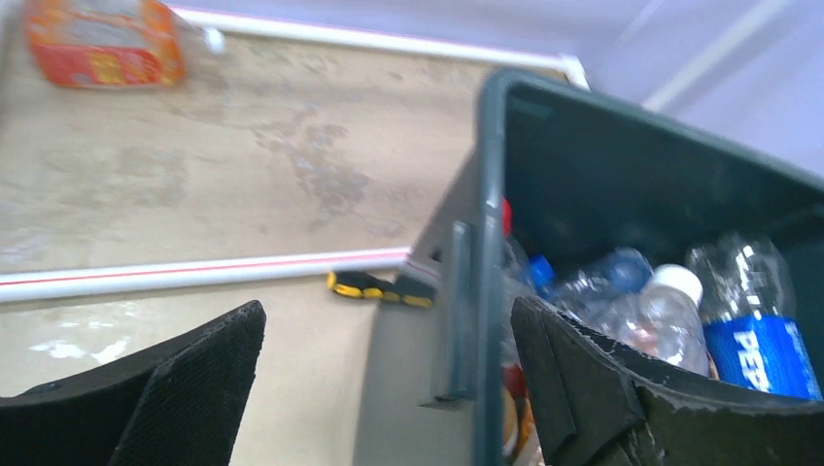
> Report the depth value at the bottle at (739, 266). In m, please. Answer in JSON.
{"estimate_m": 0.321}
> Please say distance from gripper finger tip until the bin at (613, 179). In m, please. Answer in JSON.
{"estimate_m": 0.207}
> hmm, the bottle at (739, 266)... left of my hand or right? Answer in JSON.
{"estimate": "right"}
